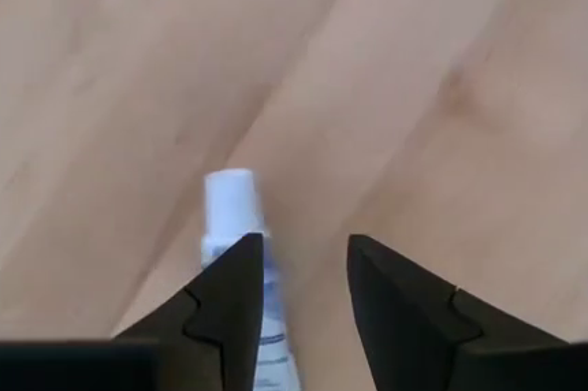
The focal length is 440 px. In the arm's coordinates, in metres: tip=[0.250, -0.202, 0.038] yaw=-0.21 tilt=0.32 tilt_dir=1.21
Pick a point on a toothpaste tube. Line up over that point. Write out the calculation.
Toothpaste tube: at (234, 219)
Going straight down, the gripper lands at: (290, 230)
Offset right in the image ≈ -0.019 m
Offset up in the image ≈ 0.005 m
Image right, in the arm's axes = (cos(yaw), sin(yaw)) = (cos(-0.21), sin(-0.21)) = (0.978, -0.208)
Image up, in the arm's axes = (-sin(yaw), cos(yaw)) = (0.208, 0.978)
Move = offset right × image right + offset up × image up = -0.019 × (0.978, -0.208) + 0.005 × (0.208, 0.978) = (-0.018, 0.009) m
Target = tip + move = (0.250, -0.202) + (-0.018, 0.009) = (0.232, -0.193) m
Distance to move = √((-0.018)² + 0.009²) = 0.02012 m
Lined up to begin with (within 0.02 m)? 0.02012 ≥ 0.02, so no
